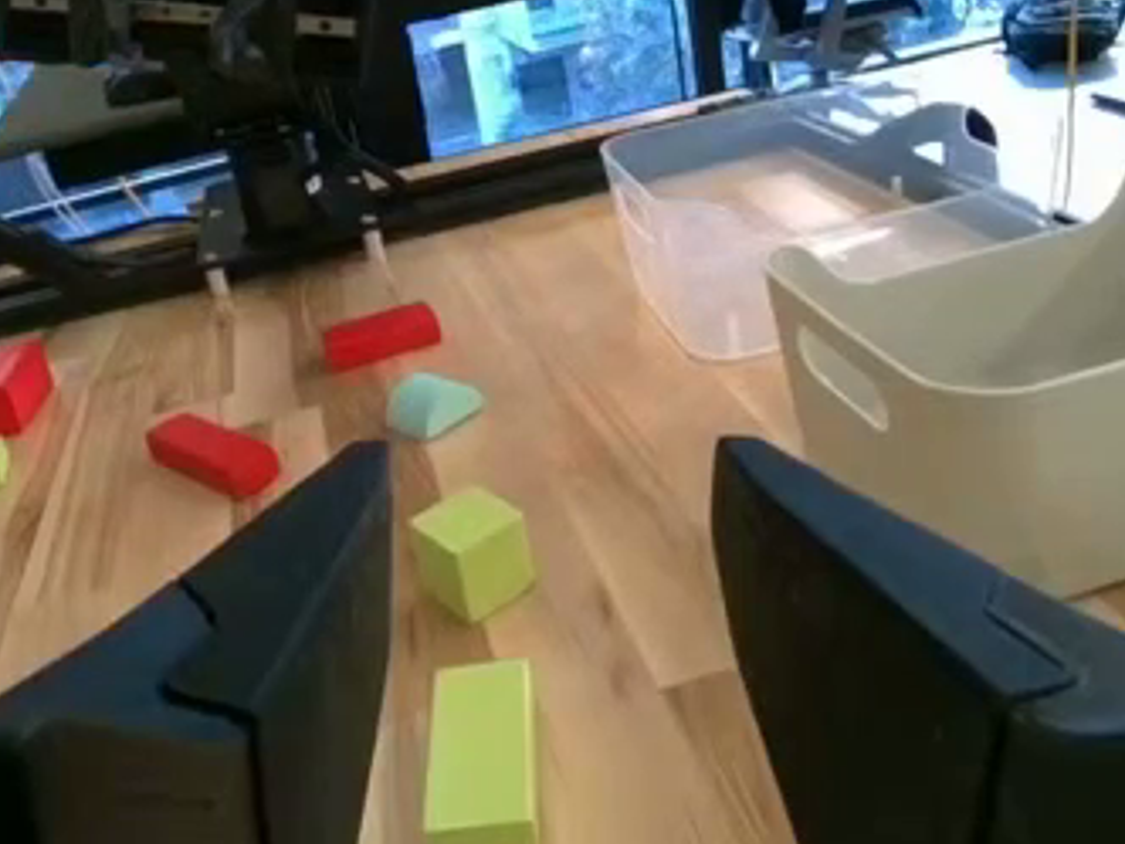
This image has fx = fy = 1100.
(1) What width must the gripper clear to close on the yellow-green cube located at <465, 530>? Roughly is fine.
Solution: Close to 4 cm.
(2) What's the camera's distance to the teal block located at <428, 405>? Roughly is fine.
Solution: It's about 51 cm away.
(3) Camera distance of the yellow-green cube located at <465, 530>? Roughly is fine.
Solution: About 38 cm from the camera.
